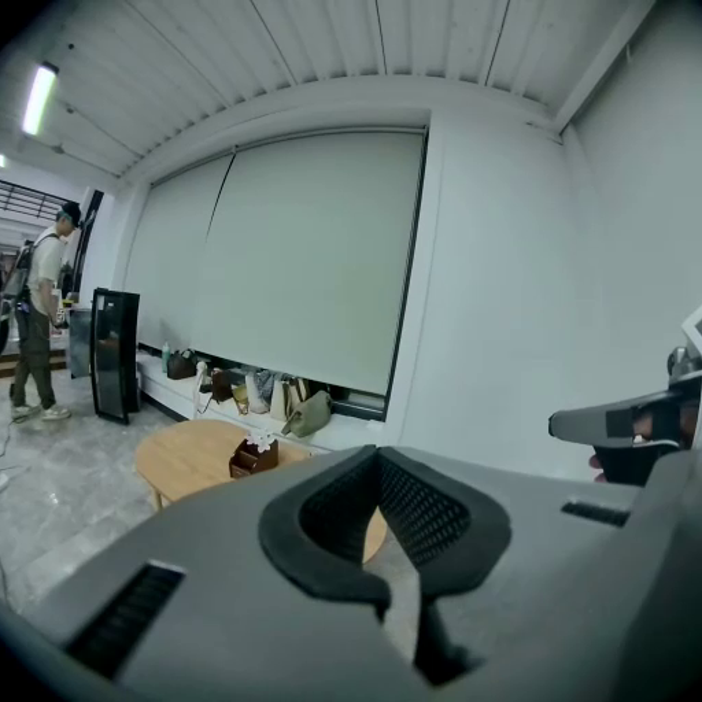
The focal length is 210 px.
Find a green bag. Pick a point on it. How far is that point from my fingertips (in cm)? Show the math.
Where the fingertips would meet: at (392, 444), depth ~ 11.0 cm
Green bag: at (310, 417), depth ~ 108.2 cm
Ahead = object depth - fingertip depth = 108.2 - 11.0 = 97.2 cm
Right of the fingertips ~ -38.4 cm
Down from the fingertips ~ 32.6 cm
Straight-line distance = sqrt(ahead**2 + right**2 + down**2) = sqrt(97.2**2 + (-38.4)**2 + 32.6**2) = 109.5 cm
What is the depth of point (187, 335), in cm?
141.1
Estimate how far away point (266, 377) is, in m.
1.188
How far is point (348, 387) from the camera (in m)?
1.287
